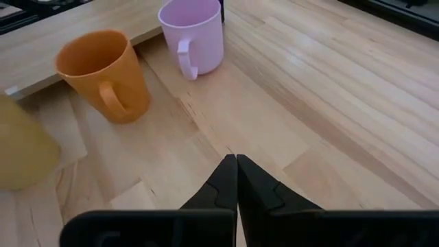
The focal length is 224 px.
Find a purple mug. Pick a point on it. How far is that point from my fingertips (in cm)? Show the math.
Where the fingertips would meet: pixel (238, 163), depth ≈ 10.9 cm
Purple mug: pixel (193, 34), depth ≈ 28.9 cm
Ahead = object depth - fingertip depth = 28.9 - 10.9 = 18.0 cm
Right of the fingertips ≈ -4.1 cm
Down from the fingertips ≈ -13.7 cm
Total distance = √(ahead² + right² + down²) = √(18.0² + (-4.1)² + (-13.7)²) = 23.0 cm
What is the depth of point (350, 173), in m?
0.24
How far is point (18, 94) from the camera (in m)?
0.32
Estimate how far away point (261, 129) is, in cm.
28.7
